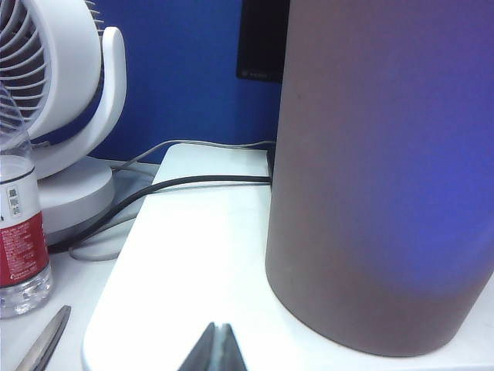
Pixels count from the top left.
Which sideways nudge to the grey metal blade near (42,340) is the risky one with the trash can near (386,178) nearby, left or right from the camera's view? Answer in JSON. Answer: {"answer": "right"}
Suppose the image were accidentally flipped left-to-right. On which side of centre would the white fan near (55,77) then be, left or right? Answer in JSON. Answer: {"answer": "right"}
If the grey metal blade near (42,340) were in the middle of the frame, which direction, right or left, would the camera turn to put the trash can near (386,178) there instead? Answer in JSON. Answer: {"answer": "right"}
If I tell the robot to shift its gripper rightward in the camera frame, will that help it reach the white fan near (55,77)? Answer in JSON. Answer: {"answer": "no"}
Which of the trash can near (386,178) or the white fan near (55,77) would a wiper moving downward from the image's top border reach sooner? Answer in JSON. Answer: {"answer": "the white fan"}
